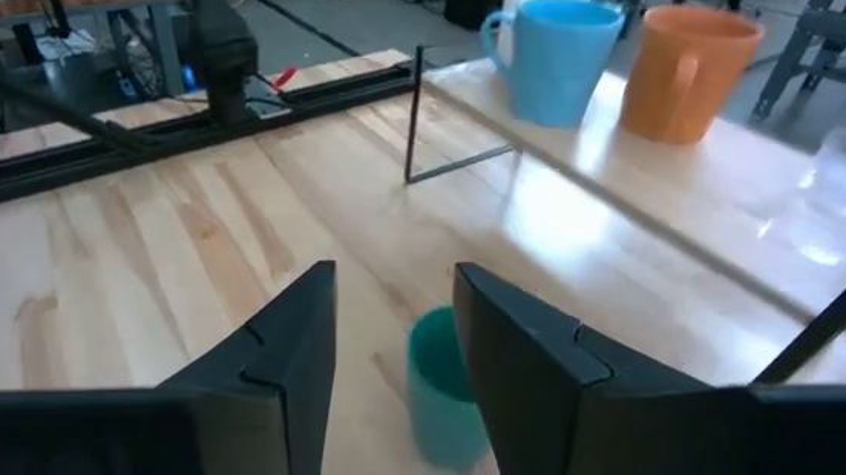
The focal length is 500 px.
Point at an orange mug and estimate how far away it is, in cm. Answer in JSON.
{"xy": [702, 40], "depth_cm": 37.1}
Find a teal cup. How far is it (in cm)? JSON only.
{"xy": [446, 420], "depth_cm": 29.3}
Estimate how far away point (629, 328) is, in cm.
45.2
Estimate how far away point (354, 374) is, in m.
0.409
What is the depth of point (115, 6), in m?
1.414
